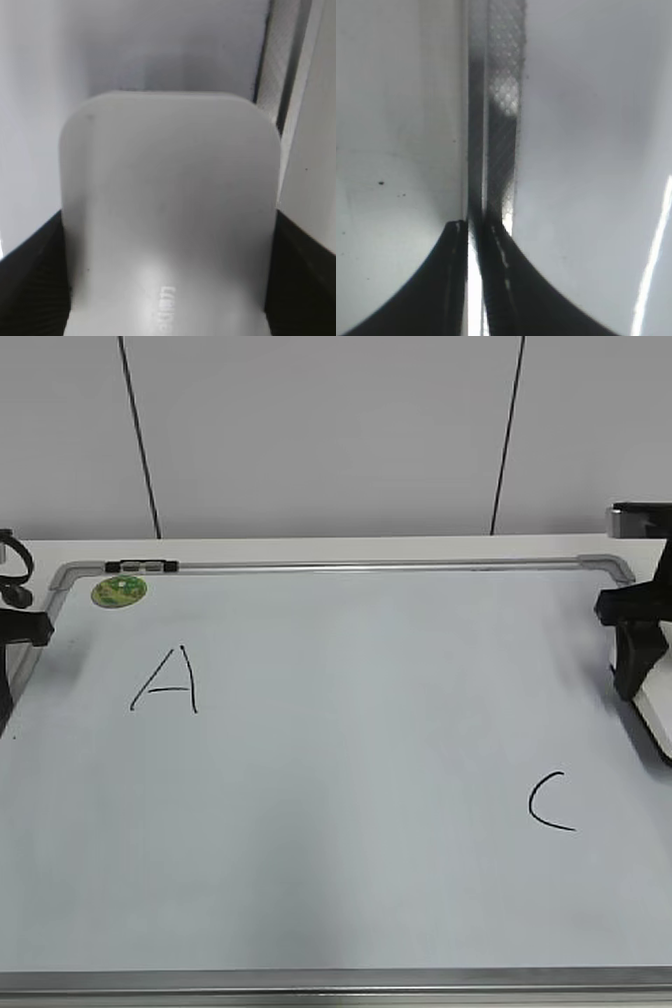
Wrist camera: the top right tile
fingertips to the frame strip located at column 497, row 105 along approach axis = 0.3 in.
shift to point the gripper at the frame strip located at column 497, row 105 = Right: 0.3 in; up: 1.9 in.
